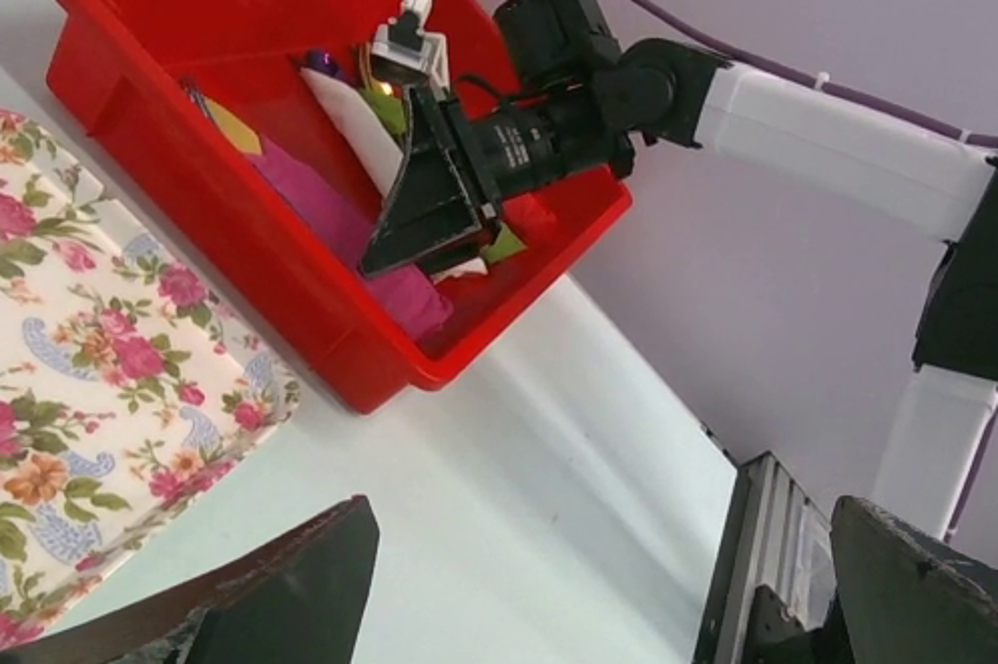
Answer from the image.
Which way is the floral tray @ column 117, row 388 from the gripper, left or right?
left
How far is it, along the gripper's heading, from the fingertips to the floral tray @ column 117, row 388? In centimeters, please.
17.7
